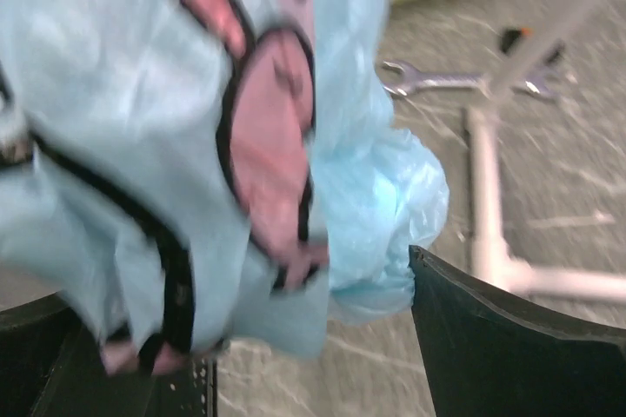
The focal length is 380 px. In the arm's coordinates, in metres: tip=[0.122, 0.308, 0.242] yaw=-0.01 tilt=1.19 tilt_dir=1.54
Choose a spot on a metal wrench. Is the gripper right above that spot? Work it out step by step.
Metal wrench: at (417, 80)
Where the gripper would land: (291, 300)
Gap right in the picture ~ 0.145 m
Gap up in the picture ~ 0.252 m
Picture right, in the arm's axes = (cos(yaw), sin(yaw)) = (cos(-0.01), sin(-0.01)) = (1.000, -0.010)
Picture up, in the arm's axes = (-sin(yaw), cos(yaw)) = (0.010, 1.000)
Move = gap right * picture right + gap up * picture up = 0.145 * (1.000, -0.010) + 0.252 * (0.010, 1.000) = (0.148, 0.251) m
Goal = tip + move = (0.122, 0.308) + (0.148, 0.251) = (0.270, 0.559) m
Length of the move = sqrt(0.148**2 + 0.251**2) = 0.291 m
Lined up (within 0.02 m)? 0.291 >= 0.02, so no
